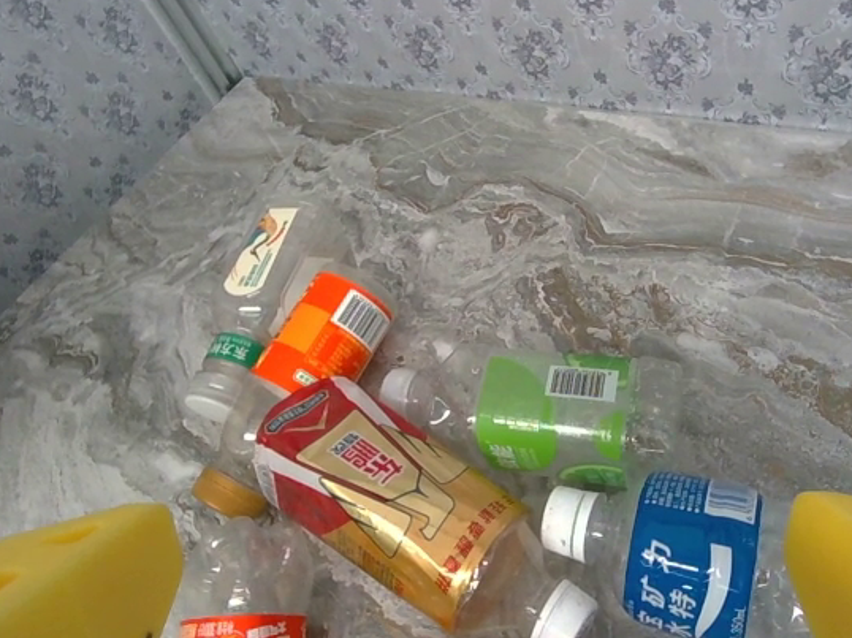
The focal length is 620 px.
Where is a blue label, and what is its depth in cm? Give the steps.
Location: (680, 556)
Edge pixels: (679, 635), (704, 477)
Apparent size = √((704 - 679)² + (635 - 477)²) = 160 px
True size ≈ 6.2 cm
Distance = focal length · true size / apparent size = 620 · 6.2 / 160 = 24.0 cm
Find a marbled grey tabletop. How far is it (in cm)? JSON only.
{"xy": [729, 277], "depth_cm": 38.2}
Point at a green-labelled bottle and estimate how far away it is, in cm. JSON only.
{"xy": [551, 417], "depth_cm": 29.4}
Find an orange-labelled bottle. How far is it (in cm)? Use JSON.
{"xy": [322, 333], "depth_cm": 36.5}
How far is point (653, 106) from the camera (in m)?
0.513
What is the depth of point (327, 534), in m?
0.296
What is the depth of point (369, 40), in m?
0.608
